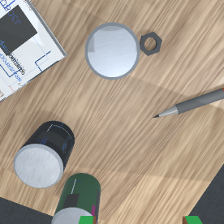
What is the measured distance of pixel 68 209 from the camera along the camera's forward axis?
1.196 feet

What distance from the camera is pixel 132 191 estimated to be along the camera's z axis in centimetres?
47.9

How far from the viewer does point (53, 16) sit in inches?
15.15

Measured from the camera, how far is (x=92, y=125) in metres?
0.438

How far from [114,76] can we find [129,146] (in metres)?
0.196

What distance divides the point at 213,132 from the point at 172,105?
3.72 inches

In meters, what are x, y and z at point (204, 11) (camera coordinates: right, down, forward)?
(0.144, -0.156, 0.380)

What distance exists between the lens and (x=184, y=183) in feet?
1.547

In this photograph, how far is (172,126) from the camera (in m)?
0.436

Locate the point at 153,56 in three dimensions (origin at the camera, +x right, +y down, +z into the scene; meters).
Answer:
(0.069, -0.092, 0.400)

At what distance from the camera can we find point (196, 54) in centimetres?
39.9

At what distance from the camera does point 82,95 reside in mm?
422
